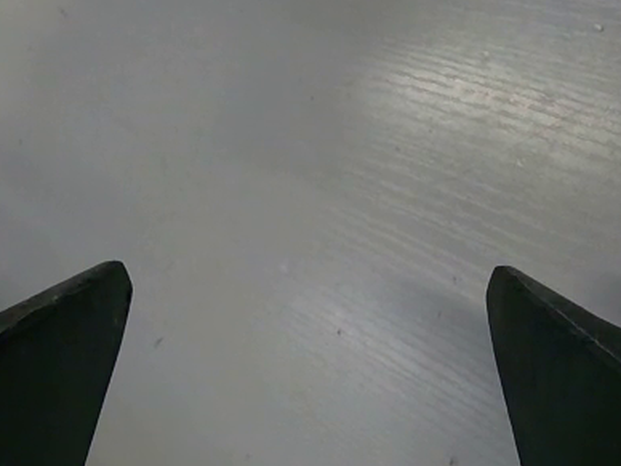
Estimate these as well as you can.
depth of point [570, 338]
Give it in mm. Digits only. 98
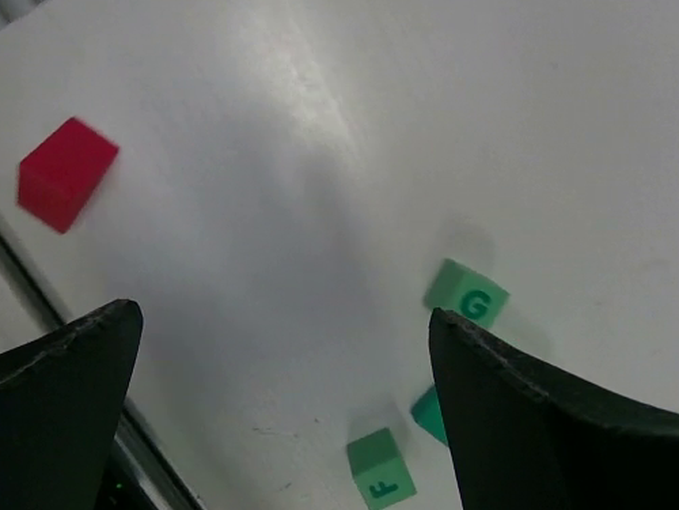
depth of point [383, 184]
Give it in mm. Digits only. 294
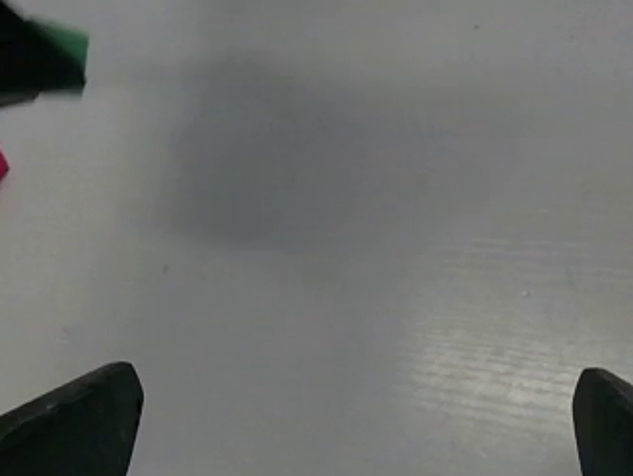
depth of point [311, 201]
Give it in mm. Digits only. 366
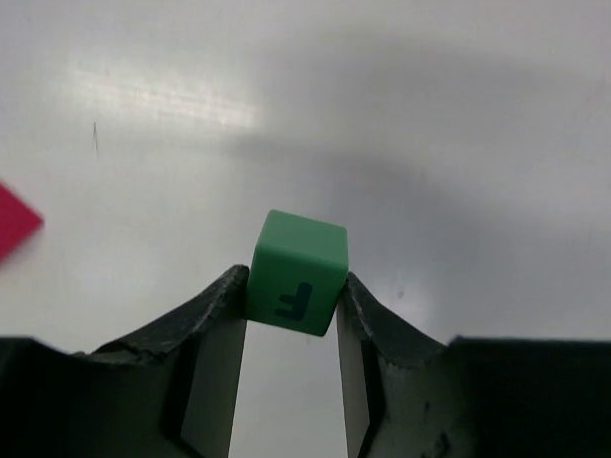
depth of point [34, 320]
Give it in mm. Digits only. 227
